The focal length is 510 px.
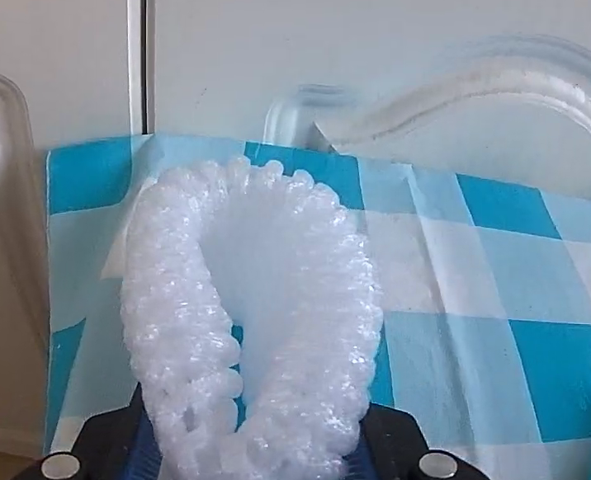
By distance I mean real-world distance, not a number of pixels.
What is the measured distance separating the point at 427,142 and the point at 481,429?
0.154 metres

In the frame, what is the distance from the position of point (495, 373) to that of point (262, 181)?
0.375ft

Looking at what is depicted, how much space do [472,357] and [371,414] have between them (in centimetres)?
9.7

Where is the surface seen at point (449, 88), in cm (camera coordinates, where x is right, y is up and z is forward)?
(7.7, 7.5, 23.6)

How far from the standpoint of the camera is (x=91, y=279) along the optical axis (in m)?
0.185

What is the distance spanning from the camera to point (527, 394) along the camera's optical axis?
16.8 centimetres

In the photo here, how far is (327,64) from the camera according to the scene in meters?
0.225

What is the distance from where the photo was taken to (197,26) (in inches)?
8.14

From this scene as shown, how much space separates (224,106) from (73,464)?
0.193 meters

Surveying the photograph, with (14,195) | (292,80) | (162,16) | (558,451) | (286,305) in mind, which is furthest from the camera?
(14,195)

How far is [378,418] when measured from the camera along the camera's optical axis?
0.094m

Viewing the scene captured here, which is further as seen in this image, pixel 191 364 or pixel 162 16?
pixel 162 16

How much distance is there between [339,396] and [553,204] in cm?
23.0

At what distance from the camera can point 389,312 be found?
0.186 meters

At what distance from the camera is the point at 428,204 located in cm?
23.9

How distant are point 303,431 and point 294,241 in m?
0.046

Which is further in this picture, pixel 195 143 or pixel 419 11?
pixel 195 143

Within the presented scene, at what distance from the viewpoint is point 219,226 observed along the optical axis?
119 millimetres

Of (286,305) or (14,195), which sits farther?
(14,195)

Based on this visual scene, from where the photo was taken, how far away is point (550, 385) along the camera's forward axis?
17.3 centimetres

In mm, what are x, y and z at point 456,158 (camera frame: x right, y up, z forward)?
(88, 44, 264)

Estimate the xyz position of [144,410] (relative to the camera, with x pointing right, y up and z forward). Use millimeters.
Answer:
(-30, -35, 96)

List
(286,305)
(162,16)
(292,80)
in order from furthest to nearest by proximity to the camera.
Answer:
(292,80) → (162,16) → (286,305)
